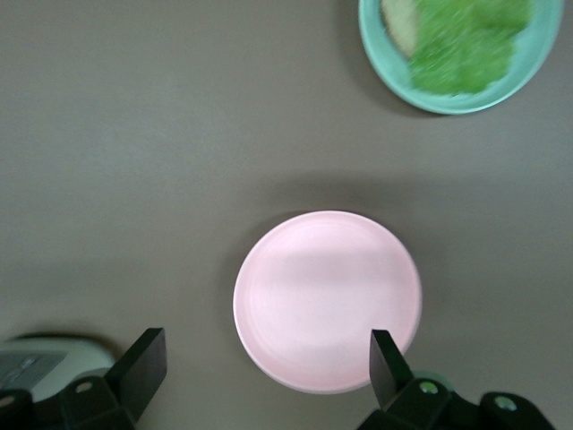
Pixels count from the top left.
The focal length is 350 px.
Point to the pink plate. 327,300
